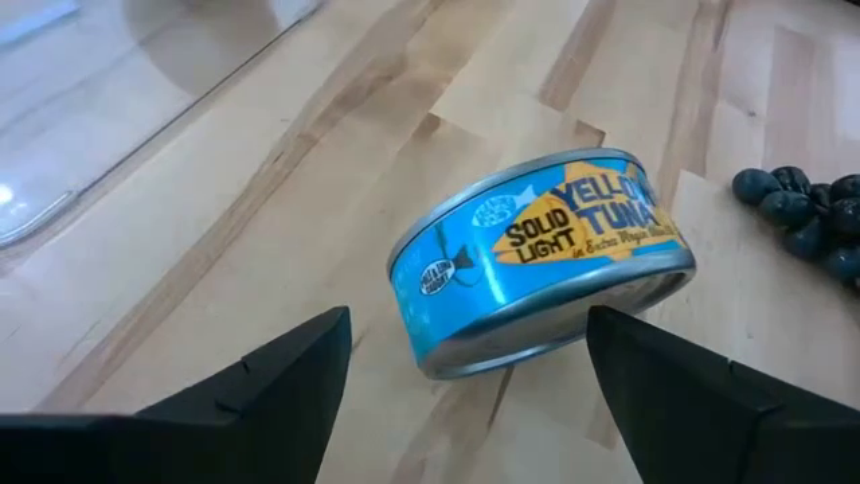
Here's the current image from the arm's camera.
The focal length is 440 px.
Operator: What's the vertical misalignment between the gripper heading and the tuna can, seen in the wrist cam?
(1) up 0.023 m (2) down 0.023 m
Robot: (1)
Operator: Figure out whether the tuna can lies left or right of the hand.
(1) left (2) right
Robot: (2)
